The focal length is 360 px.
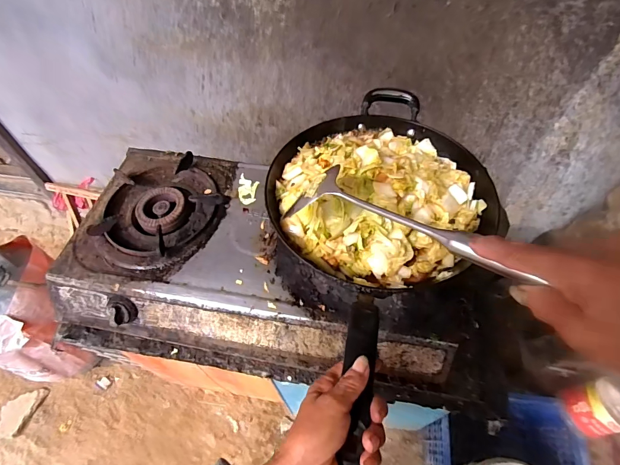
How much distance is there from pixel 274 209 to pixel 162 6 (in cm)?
60.6

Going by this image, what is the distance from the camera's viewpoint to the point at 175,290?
61.8 centimetres

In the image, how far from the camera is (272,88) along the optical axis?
36.45 inches

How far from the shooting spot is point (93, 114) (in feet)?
3.660

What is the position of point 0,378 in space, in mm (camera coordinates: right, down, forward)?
(-1156, 545, 1344)

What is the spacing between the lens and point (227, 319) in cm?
60.8

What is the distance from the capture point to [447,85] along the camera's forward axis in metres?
0.827

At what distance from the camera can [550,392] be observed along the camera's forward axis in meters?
1.064

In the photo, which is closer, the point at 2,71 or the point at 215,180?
the point at 215,180

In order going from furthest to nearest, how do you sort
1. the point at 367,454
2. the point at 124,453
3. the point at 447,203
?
1. the point at 124,453
2. the point at 447,203
3. the point at 367,454

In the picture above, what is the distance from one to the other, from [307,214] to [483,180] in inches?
11.39

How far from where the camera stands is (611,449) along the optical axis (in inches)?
36.02

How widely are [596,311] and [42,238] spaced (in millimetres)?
2034

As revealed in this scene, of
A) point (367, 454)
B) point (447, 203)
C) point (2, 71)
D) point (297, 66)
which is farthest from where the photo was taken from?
point (2, 71)

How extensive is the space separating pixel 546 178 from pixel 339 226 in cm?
78.5

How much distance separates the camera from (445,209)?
54.6 centimetres

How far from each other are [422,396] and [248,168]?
21.80 inches

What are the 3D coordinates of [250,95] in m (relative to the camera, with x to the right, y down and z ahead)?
(-0.160, -0.365, 0.960)

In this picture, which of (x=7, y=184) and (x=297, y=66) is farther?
(x=7, y=184)

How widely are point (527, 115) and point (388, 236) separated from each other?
596 millimetres

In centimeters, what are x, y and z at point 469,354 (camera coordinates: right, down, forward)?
(27.7, 21.3, 62.4)

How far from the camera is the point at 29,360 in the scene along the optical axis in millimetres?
1061

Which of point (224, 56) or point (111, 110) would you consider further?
point (111, 110)
